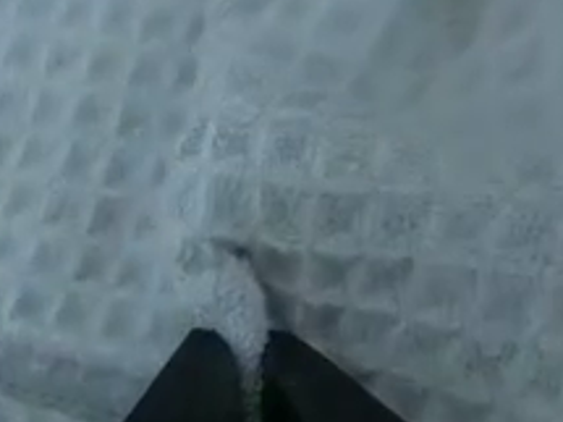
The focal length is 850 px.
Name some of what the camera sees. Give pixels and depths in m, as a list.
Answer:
- towel (197,121): 0.128 m

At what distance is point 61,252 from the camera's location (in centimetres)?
12.8

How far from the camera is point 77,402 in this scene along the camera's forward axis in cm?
12.2

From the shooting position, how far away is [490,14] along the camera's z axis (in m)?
0.126

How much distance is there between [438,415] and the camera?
0.377ft

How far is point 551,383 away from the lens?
116 mm

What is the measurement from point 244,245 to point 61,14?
0.052 m

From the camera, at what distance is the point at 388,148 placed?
0.396 feet

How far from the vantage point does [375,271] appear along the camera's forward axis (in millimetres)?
117

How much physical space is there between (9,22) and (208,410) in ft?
0.281

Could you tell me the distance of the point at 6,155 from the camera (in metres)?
0.133

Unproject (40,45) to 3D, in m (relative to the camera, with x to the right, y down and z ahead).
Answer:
(-0.040, -0.027, 0.137)

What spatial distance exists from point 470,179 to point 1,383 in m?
0.075

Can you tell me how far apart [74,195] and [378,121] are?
47 mm

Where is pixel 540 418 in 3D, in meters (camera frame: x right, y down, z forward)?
(0.034, 0.027, 0.116)
